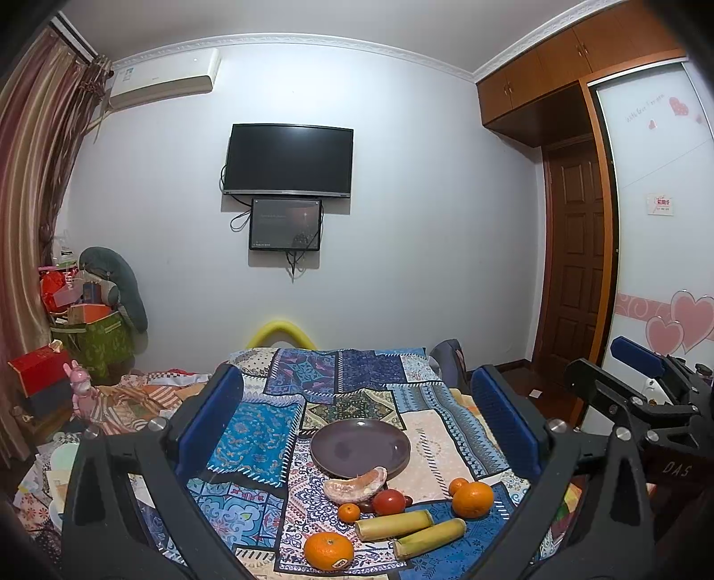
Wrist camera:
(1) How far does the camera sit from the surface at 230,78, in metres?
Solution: About 1.241 metres.
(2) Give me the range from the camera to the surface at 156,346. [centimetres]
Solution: About 135.1 centimetres.
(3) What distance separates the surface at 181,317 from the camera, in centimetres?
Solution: I'd estimate 138.2 centimetres.
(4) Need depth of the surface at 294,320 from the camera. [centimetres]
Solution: I'd say 156.6 centimetres.
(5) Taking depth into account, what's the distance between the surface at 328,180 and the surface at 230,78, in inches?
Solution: It comes to 40.1 inches.
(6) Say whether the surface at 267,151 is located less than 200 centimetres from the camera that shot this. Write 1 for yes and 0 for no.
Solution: 1
